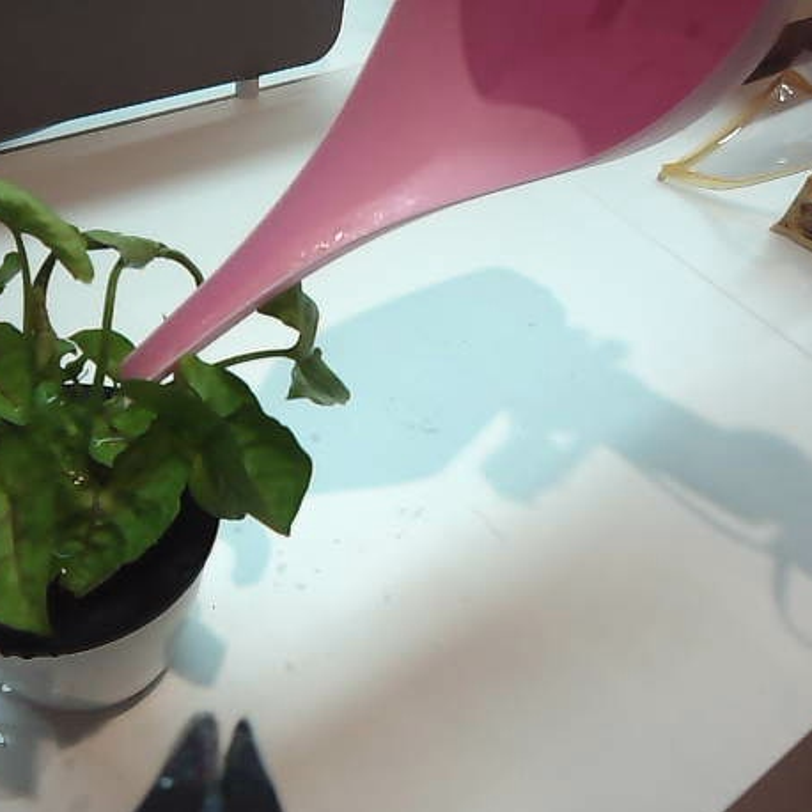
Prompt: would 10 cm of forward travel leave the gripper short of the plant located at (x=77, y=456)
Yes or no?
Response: Yes

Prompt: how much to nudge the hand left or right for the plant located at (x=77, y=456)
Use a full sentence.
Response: The lateral move that lines the hand up with the plant located at (x=77, y=456) is 7 cm left.

